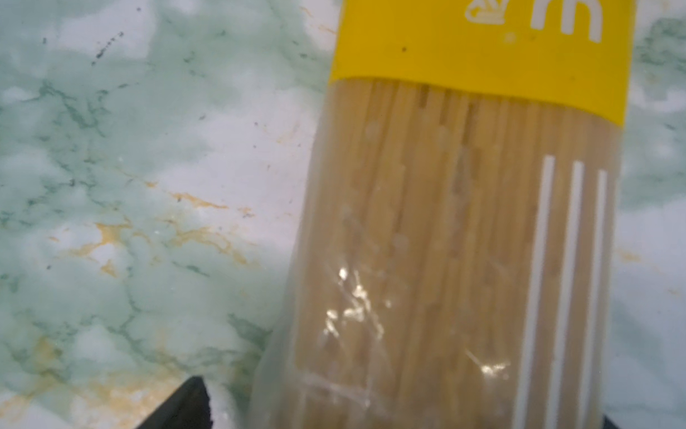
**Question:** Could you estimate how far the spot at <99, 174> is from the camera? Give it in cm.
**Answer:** Estimated at 13.0 centimetres.

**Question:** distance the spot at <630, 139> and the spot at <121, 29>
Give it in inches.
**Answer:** Approximately 6.7 inches.

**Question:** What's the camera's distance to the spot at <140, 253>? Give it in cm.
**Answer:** Approximately 12.4 centimetres.

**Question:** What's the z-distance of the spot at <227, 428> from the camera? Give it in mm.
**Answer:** That's 112 millimetres.

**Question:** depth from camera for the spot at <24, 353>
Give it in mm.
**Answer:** Somewhere near 126 millimetres.

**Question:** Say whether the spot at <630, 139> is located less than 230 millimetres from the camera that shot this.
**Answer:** yes

